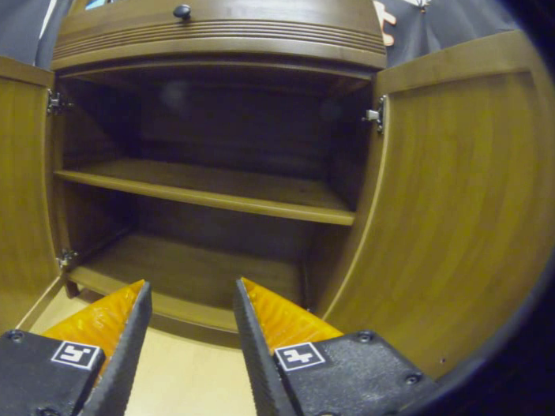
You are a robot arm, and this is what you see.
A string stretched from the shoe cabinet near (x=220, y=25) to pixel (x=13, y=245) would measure 49.7 centimeters.
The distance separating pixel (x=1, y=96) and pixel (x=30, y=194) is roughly 19.5 centimeters.
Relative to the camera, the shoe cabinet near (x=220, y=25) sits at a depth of 24.0 centimeters.
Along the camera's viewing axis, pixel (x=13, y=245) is 23.0 centimeters out.
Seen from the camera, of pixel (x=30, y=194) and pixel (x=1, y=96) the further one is pixel (x=30, y=194).
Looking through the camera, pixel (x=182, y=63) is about 26.5 centimeters away.
